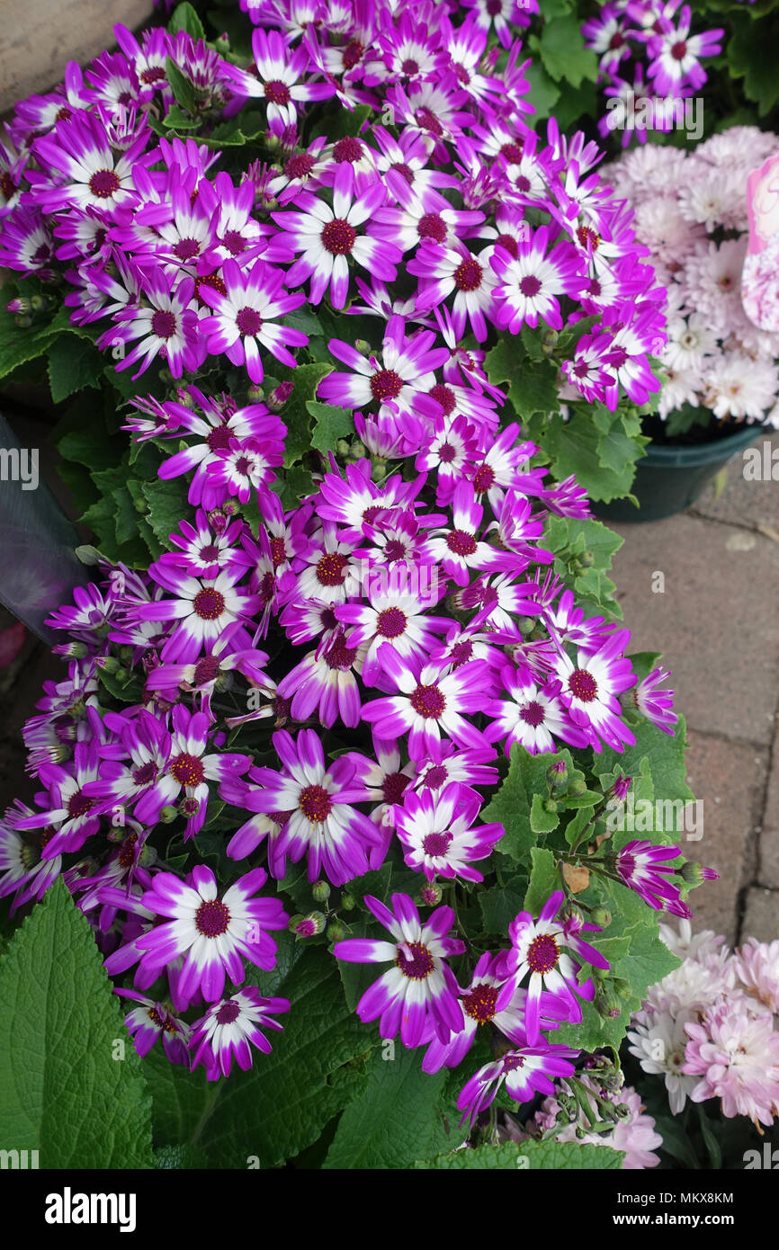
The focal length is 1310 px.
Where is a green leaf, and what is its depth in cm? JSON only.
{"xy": [291, 1074], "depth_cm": 39.5}
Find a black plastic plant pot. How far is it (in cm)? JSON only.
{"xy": [676, 477], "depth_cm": 71.0}
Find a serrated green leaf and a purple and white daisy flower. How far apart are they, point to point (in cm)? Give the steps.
Serrated green leaf: at (393, 1116), depth ≈ 40.1 cm
Purple and white daisy flower: at (315, 809), depth ≈ 37.9 cm
Offset across the image ≈ 10.0 cm
Depth offset = 40.1 − 37.9 = 2.2 cm
Distance = √(offset across the image² + depth offset²) = √(10.0² + 2.2²) = 10.2 cm
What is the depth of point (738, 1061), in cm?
46.3
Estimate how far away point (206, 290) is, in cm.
40.5
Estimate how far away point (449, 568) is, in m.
0.41
